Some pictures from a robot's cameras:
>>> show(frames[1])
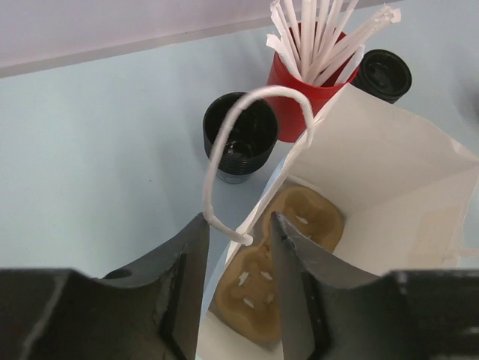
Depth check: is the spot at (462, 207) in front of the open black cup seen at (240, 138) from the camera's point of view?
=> yep
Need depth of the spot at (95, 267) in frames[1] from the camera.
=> 406 millimetres
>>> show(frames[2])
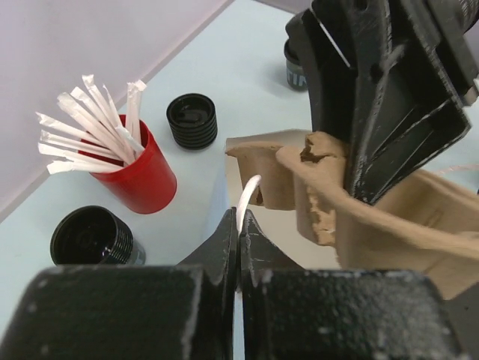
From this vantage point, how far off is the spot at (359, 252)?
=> 113 millimetres
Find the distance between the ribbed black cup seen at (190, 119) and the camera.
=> 551 millimetres
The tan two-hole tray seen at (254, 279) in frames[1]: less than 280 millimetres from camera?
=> nope
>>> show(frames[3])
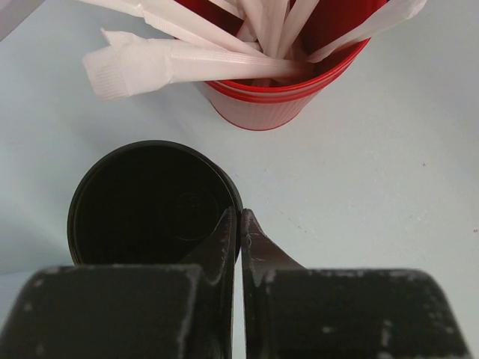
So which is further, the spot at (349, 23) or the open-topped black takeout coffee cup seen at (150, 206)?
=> the open-topped black takeout coffee cup seen at (150, 206)
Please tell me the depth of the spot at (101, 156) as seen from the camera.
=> 289 millimetres
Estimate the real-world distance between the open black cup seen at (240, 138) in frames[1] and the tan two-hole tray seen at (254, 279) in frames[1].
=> 198 millimetres
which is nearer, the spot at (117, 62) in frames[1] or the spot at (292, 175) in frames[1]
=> the spot at (292, 175) in frames[1]
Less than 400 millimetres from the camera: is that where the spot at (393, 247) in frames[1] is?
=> yep
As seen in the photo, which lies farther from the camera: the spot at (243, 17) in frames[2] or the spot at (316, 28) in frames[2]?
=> the spot at (243, 17) in frames[2]
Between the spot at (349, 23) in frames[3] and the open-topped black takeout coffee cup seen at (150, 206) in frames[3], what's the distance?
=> 174 millimetres
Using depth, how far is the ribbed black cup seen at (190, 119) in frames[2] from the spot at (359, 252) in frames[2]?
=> 483 millimetres
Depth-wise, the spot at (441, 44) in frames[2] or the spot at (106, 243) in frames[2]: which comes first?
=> the spot at (441, 44) in frames[2]
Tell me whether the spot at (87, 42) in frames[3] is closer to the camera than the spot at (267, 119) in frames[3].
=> nope
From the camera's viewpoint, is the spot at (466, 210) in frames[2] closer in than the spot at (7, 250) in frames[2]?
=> yep
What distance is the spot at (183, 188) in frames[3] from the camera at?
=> 225 millimetres
